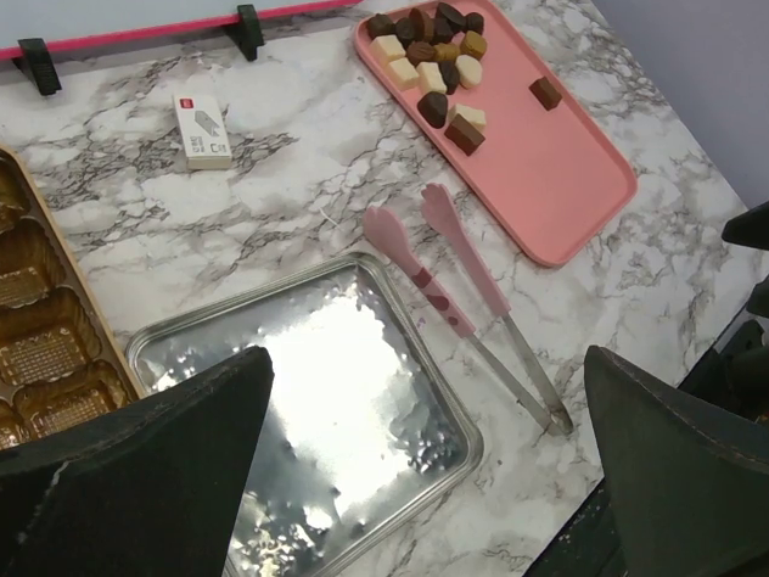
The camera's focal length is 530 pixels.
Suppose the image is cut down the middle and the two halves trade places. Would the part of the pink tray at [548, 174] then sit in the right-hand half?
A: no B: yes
A
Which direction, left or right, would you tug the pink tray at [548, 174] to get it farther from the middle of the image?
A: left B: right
B
